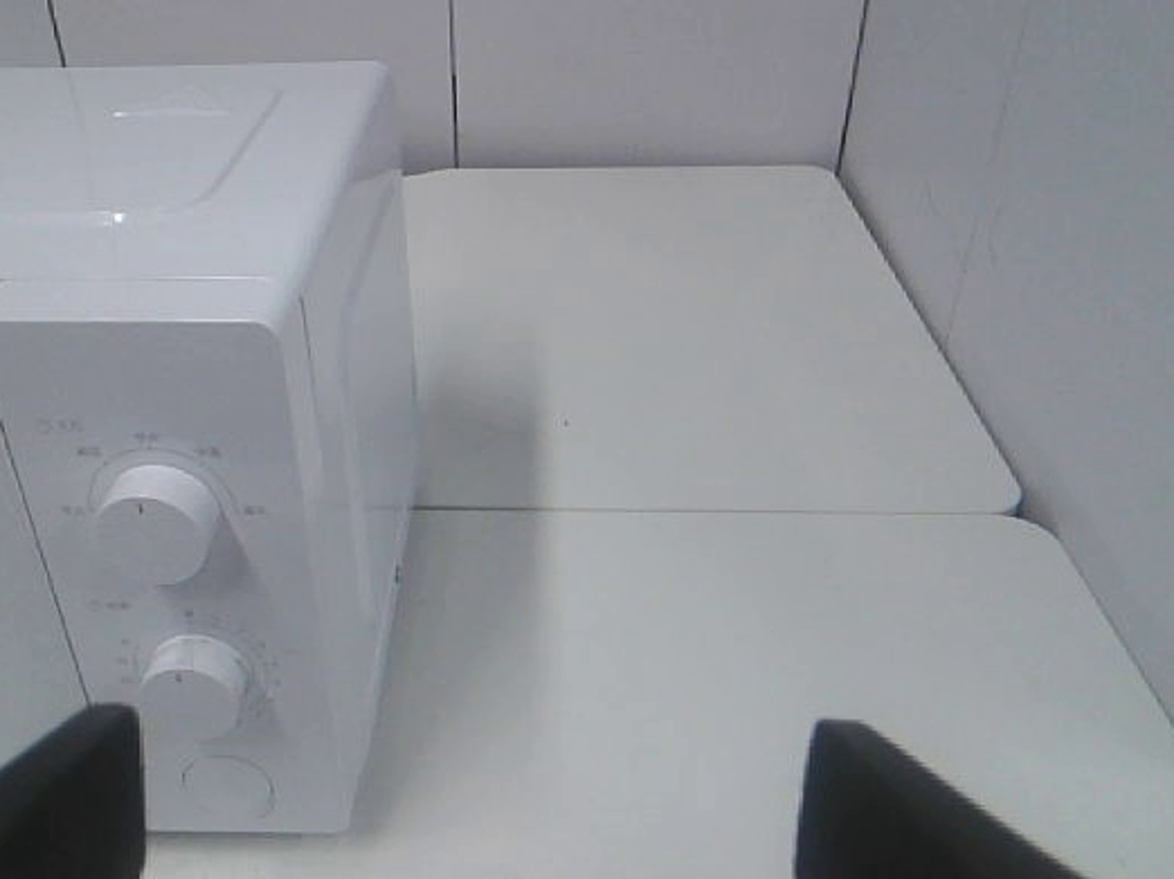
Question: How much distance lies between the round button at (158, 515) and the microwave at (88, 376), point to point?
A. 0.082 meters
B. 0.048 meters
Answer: B

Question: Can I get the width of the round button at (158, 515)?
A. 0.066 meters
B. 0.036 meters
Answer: B

